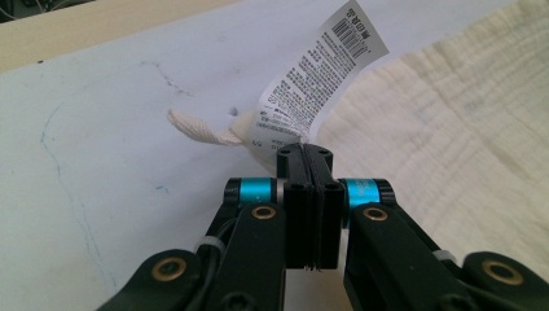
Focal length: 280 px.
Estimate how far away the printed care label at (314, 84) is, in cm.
13.3
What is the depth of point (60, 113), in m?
0.15
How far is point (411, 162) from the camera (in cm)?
15.6
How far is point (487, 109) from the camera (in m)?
0.18
